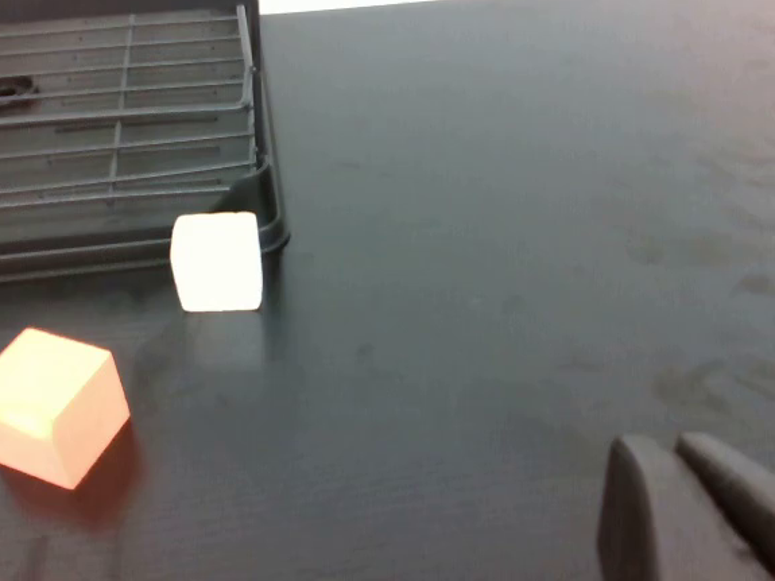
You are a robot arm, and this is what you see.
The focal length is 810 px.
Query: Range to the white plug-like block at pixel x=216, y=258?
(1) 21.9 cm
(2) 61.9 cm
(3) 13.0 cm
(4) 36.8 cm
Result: 4
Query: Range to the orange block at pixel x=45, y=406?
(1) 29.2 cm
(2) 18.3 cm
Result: 1
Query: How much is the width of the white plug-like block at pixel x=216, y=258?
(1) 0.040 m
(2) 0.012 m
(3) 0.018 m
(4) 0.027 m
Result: 1
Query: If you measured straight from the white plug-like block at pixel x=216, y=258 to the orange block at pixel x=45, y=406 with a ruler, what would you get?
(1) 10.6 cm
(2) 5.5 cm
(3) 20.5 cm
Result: 1
